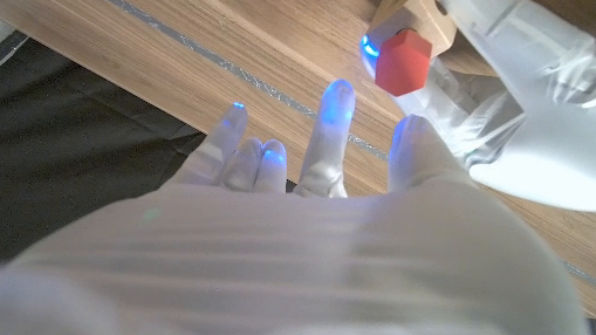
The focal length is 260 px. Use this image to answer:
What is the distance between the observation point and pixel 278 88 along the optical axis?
0.363 metres

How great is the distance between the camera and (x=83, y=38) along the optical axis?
1.368 feet

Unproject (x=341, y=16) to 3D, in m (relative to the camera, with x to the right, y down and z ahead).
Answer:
(0.039, -0.130, 0.251)

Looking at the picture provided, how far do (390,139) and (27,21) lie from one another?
0.642m

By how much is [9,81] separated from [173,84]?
355 mm

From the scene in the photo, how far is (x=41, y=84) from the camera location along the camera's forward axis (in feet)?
1.625

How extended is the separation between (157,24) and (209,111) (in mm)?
165

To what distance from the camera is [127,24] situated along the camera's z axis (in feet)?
1.168

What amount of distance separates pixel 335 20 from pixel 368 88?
0.084 m

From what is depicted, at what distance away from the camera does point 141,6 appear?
32.1 centimetres

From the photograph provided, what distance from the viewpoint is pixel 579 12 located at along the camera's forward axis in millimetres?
198

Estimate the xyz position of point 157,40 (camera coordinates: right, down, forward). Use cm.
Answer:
(-20.1, -16.7, 36.3)

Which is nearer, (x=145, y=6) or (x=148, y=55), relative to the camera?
(x=145, y=6)

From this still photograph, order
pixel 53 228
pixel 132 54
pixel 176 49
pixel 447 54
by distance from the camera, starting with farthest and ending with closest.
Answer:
1. pixel 53 228
2. pixel 132 54
3. pixel 176 49
4. pixel 447 54

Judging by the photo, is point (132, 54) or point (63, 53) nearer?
point (132, 54)

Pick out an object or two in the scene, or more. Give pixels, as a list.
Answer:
- red-headed screw (404, 61)

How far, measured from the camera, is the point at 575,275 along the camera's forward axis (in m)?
0.522

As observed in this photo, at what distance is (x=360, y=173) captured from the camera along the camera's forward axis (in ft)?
1.578
